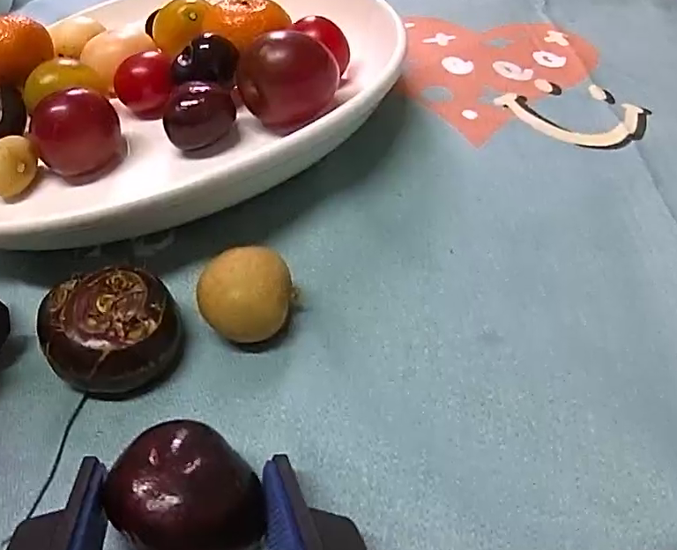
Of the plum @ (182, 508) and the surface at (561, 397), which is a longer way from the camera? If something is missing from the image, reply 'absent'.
the surface at (561, 397)
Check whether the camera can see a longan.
yep
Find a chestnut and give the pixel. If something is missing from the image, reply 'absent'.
(107, 324)
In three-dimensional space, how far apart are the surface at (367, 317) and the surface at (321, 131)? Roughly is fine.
59 mm
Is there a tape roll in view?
nope
